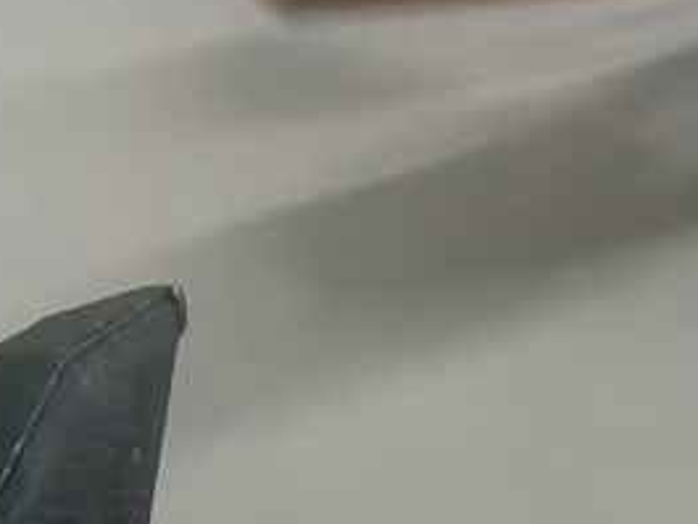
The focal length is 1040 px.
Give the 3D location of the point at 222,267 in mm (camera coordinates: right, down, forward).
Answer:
(-27, 1, 226)

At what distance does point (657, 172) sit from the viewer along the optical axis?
0.863ft

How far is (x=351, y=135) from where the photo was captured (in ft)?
0.855

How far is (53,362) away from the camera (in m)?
0.076

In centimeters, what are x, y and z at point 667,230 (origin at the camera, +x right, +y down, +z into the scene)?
(7.8, -0.8, 24.8)

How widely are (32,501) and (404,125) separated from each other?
0.208 metres

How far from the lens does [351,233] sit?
0.777 ft

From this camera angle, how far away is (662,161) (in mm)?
266

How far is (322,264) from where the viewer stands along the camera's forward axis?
229 millimetres

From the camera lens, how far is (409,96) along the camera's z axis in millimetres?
274

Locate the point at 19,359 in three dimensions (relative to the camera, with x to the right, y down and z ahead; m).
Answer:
(-0.023, 0.007, 0.076)

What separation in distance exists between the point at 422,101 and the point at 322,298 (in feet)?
0.248

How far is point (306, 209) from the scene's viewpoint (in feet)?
0.791

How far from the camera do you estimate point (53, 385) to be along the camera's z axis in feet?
0.241
